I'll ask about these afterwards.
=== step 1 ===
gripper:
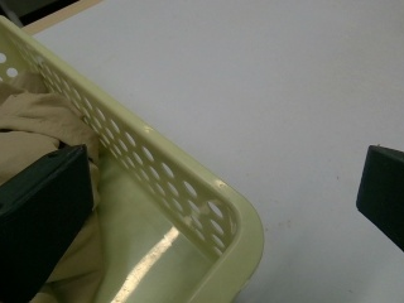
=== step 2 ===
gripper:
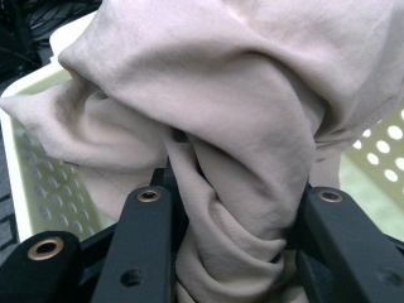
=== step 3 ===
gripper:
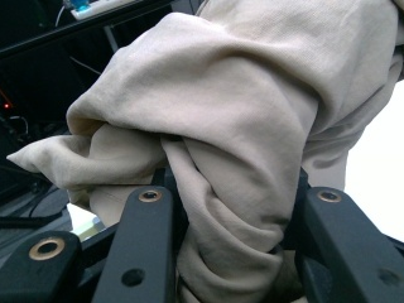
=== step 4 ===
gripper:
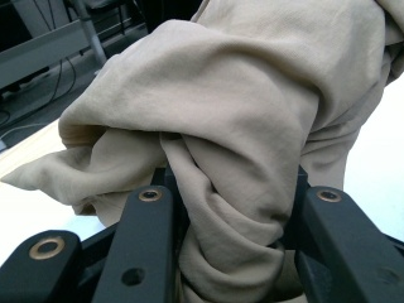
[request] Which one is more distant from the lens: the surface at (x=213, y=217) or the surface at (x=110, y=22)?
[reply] the surface at (x=110, y=22)
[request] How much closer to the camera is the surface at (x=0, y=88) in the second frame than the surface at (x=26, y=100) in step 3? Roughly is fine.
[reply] 488 millimetres
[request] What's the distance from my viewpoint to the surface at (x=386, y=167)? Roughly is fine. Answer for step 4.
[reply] approx. 279 millimetres
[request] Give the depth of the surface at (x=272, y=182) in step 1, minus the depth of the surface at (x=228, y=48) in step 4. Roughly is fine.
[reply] 120 millimetres
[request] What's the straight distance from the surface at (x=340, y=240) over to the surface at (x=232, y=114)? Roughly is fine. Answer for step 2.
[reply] approx. 38 millimetres
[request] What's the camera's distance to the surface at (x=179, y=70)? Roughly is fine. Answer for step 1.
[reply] approx. 287 millimetres
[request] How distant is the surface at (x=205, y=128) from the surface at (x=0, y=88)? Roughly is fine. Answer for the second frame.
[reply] approx. 1554 millimetres
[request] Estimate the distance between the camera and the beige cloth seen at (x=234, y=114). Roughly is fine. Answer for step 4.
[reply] approx. 74 millimetres
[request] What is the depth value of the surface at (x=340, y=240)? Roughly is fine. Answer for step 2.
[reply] approx. 60 millimetres
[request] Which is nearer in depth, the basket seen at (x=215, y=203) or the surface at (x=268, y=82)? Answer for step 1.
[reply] the basket seen at (x=215, y=203)
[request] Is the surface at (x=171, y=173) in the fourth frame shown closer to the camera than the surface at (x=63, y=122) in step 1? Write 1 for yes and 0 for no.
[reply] 1
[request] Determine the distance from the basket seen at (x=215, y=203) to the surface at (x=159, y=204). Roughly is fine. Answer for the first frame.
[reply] approx. 90 millimetres
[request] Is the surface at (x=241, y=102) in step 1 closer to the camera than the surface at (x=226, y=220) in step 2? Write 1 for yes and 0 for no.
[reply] 0
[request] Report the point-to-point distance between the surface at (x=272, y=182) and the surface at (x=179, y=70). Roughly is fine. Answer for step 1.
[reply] approx. 159 millimetres
